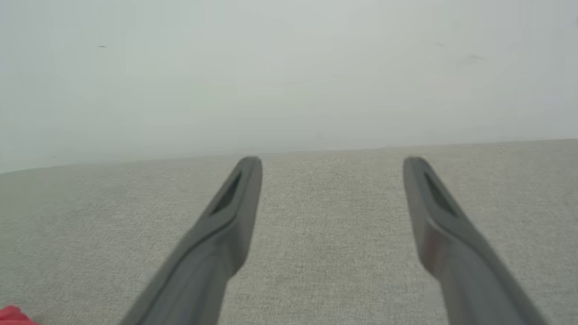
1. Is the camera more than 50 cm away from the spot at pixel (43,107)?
yes
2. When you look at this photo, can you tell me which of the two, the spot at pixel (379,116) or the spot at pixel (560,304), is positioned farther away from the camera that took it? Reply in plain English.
Of the spot at pixel (379,116) and the spot at pixel (560,304), the more distant from the viewpoint is the spot at pixel (379,116).
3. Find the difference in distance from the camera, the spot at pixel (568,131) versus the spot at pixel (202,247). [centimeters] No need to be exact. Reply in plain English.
The depth of the spot at pixel (568,131) exceeds that of the spot at pixel (202,247) by 48 cm.
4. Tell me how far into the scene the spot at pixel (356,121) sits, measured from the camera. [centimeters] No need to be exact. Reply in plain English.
Looking through the camera, the spot at pixel (356,121) is about 65 cm away.
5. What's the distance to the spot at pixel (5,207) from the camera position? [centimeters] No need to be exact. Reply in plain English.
The z-distance from the camera to the spot at pixel (5,207) is 55 cm.
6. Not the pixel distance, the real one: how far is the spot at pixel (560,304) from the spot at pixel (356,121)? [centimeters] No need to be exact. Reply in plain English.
Measured in 3D, the distance from the spot at pixel (560,304) to the spot at pixel (356,121) is 45 cm.
